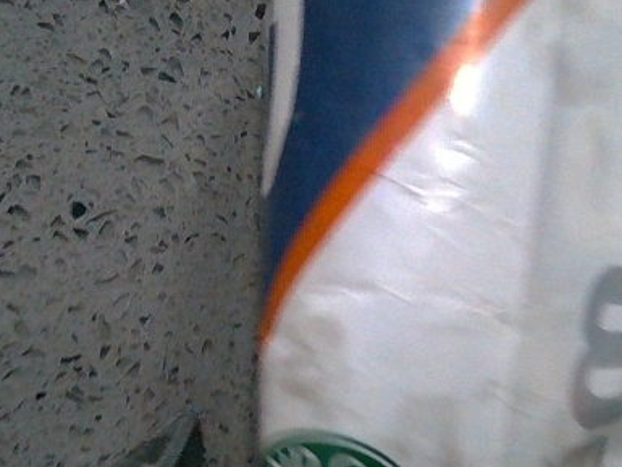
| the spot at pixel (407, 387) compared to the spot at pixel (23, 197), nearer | spot at pixel (407, 387) |
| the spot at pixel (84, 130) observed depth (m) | 0.11 |
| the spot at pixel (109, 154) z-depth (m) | 0.11 |
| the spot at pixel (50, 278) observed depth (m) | 0.11 |
